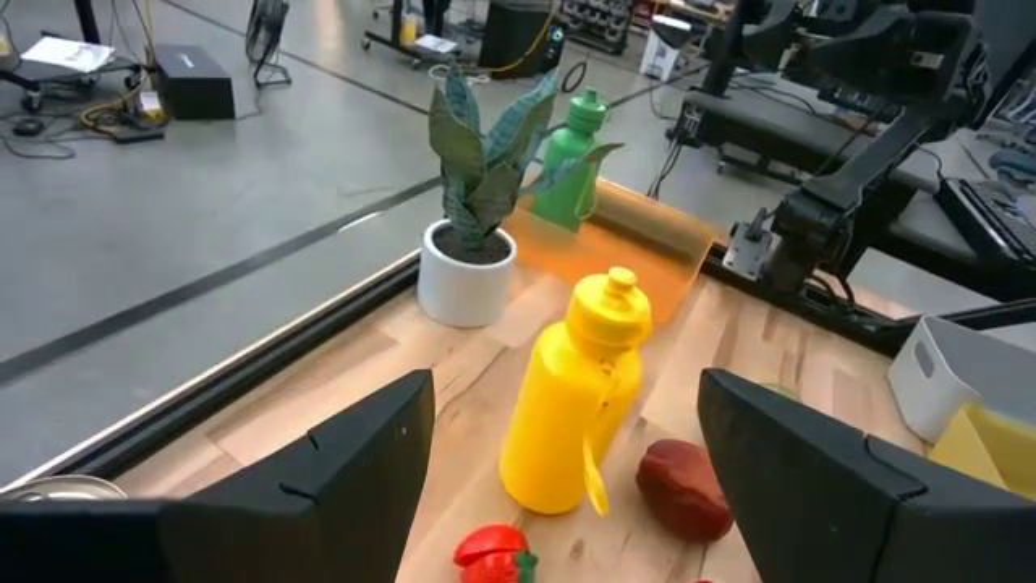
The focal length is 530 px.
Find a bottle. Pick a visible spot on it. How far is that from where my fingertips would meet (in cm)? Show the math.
Where the fingertips would meet: pixel (571, 388), depth ≈ 11.0 cm
Bottle: pixel (580, 387), depth ≈ 30.8 cm
Forward = object depth − fingertip depth = 30.8 − 11.0 = 19.8 cm
Right of the fingertips ≈ 2.4 cm
Down from the fingertips ≈ 3.5 cm
Straight-line distance = √(forward² + right² + down²) = √(19.8² + 2.4² + 3.5²) = 20.2 cm
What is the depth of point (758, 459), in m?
0.08
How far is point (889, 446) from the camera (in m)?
0.07
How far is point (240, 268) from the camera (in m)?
1.85
